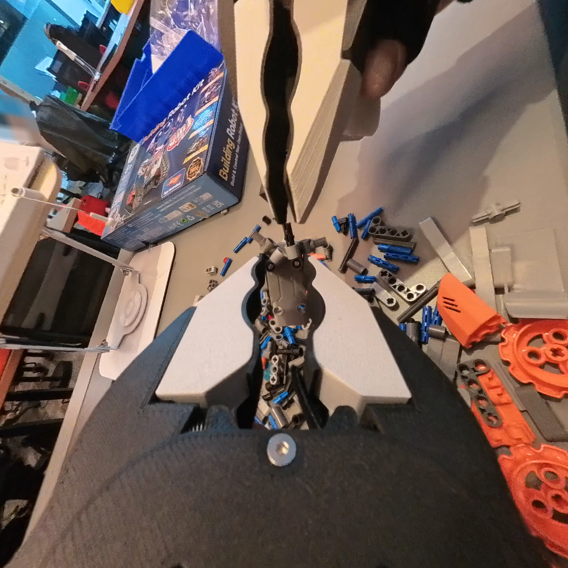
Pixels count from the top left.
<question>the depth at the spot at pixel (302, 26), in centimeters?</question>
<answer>About 9.3 cm.</answer>
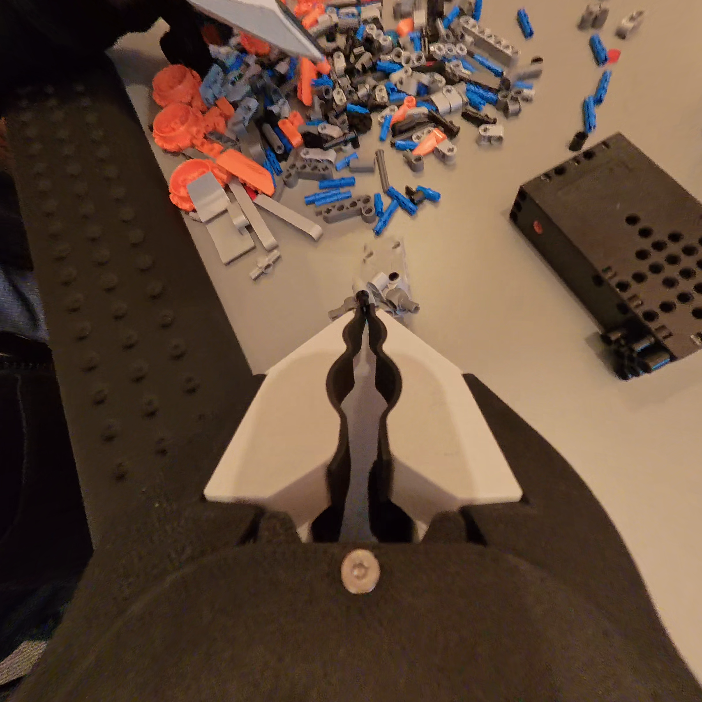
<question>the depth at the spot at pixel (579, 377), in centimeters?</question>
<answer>About 15.4 cm.</answer>
